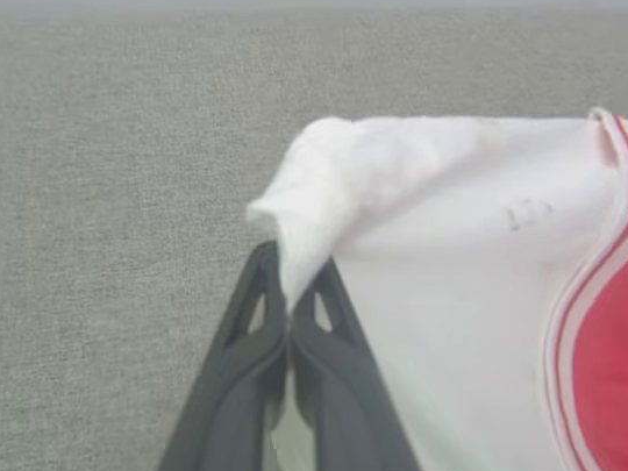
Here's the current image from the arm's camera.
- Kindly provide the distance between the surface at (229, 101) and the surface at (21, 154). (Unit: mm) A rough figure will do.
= 103
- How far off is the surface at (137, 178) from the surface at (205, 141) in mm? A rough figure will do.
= 38
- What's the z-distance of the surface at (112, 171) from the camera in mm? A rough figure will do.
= 260
